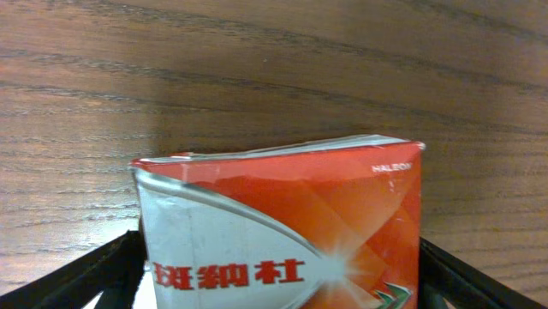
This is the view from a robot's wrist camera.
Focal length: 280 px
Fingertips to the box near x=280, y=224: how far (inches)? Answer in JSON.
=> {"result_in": 1.3}
